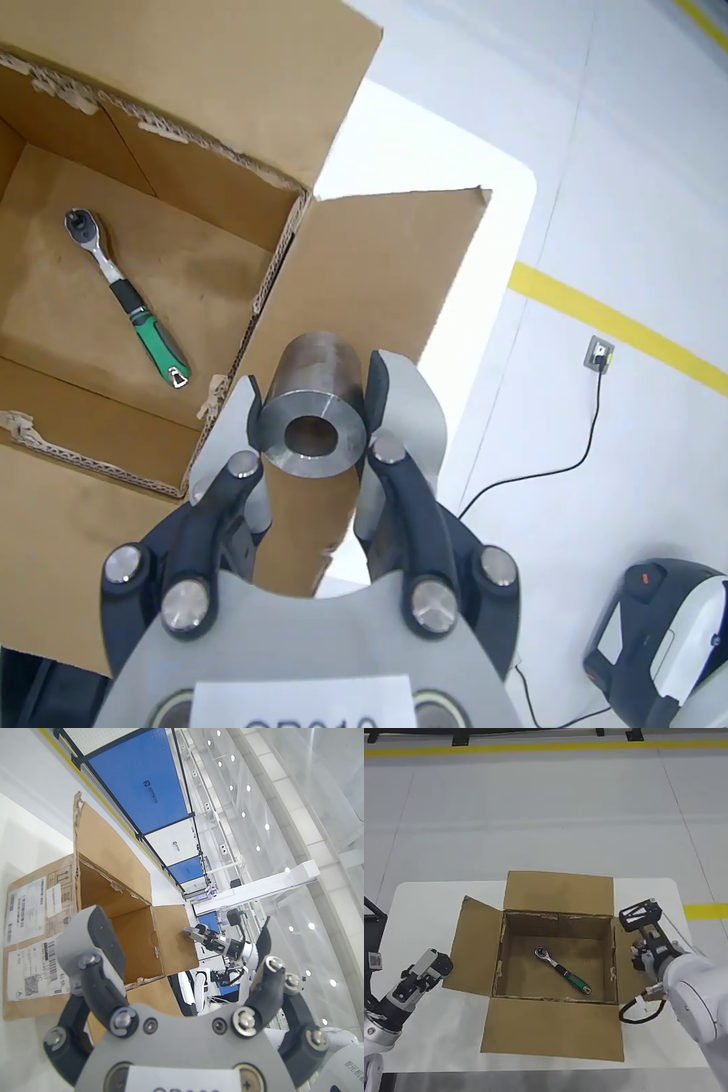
Which object, pixel column 558, row 210 or pixel column 307, row 134, has more distance to the camera?
a. pixel column 307, row 134
b. pixel column 558, row 210
Answer:
b. pixel column 558, row 210
Which object, pixel column 428, row 370 or pixel column 457, row 91, has more distance to the camera?
a. pixel column 428, row 370
b. pixel column 457, row 91
Answer:
b. pixel column 457, row 91
Which object, pixel column 494, row 64 or pixel column 645, row 293, has more distance to the camera?
a. pixel column 645, row 293
b. pixel column 494, row 64
Answer:
a. pixel column 645, row 293
